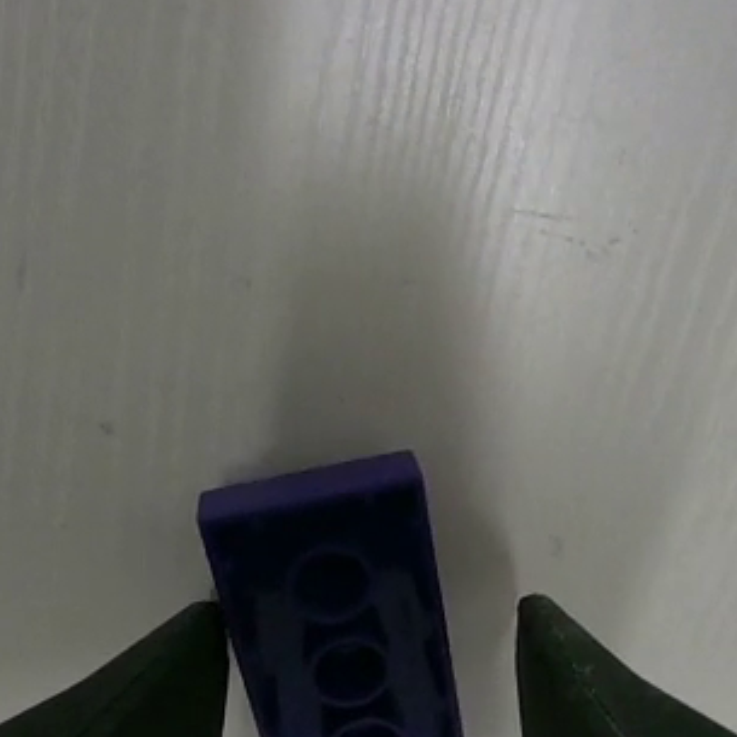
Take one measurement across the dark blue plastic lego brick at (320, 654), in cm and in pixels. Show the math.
True span ≈ 3.1 cm
Edges: (243, 670), (446, 629)
Apparent span = √((446 − 243)² + (670 − 629)²) = 207 px
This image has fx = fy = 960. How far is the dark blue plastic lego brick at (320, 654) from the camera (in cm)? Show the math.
Distance = focal length × true span ÷ apparent span = 960 × 3.1 ÷ 207 = 14.4 cm
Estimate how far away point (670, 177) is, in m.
0.136
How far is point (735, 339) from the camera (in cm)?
14.9
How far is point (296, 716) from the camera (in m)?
0.146
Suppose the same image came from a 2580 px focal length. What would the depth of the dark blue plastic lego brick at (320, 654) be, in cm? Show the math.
Distance = focal length × true span ÷ apparent span = 2580 × 3.1 ÷ 207 = 38.6 cm
